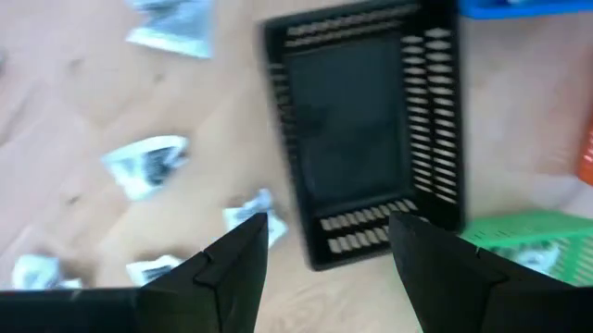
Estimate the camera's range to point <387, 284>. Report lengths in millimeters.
274 millimeters

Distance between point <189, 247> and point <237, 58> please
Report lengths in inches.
5.9 inches

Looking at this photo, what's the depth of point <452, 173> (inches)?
7.8 inches

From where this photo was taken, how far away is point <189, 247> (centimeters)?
23.8 centimeters

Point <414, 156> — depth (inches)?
9.0 inches

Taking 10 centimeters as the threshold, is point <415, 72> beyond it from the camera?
Yes

